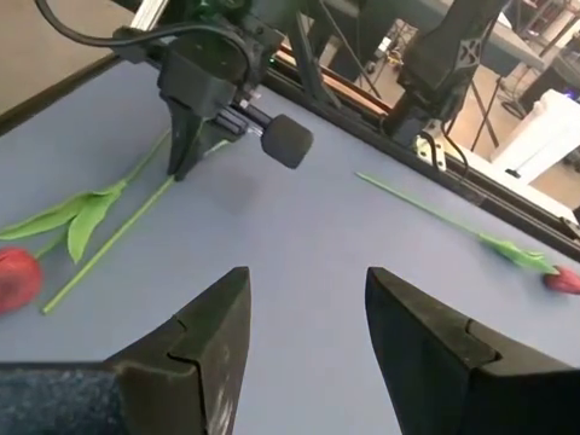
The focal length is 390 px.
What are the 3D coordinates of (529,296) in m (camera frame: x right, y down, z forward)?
(0.305, 0.101, 0.508)

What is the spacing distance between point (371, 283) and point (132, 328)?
211mm

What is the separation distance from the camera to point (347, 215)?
1.475 ft

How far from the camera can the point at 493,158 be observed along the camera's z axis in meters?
3.195

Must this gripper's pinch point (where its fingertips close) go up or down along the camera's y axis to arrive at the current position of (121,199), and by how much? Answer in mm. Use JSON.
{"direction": "up", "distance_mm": 34}

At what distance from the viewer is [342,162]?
0.521 metres

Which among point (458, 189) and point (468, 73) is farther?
point (458, 189)

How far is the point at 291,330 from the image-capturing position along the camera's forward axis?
317 mm

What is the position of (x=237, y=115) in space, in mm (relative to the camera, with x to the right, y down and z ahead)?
(-45, -87, 332)

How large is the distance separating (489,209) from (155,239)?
0.513 m

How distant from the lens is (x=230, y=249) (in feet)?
1.123

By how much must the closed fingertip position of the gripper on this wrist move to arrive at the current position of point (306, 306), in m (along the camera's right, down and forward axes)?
(0.008, 0.058, 0.230)

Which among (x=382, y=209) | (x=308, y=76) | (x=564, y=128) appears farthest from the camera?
(x=564, y=128)

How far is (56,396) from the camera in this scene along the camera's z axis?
0.110 feet

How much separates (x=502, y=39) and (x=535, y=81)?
429.9 centimetres

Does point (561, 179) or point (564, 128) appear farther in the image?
point (561, 179)

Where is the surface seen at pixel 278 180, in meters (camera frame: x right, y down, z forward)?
(-0.013, -0.041, 0.434)

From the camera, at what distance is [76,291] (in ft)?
0.844

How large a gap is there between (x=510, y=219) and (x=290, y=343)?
46.8cm

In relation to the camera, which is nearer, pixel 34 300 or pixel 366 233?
pixel 34 300

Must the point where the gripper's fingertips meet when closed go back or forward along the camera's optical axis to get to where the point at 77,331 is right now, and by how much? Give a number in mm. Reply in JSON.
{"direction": "forward", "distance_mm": 132}

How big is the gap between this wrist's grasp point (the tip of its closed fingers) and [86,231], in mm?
211

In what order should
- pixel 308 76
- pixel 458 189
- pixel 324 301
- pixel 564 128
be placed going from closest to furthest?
pixel 324 301, pixel 308 76, pixel 458 189, pixel 564 128

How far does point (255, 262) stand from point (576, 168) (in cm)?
468.3

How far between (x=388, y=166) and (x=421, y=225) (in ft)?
0.358

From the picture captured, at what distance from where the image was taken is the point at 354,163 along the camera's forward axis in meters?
0.532

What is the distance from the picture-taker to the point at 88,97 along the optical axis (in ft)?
1.265
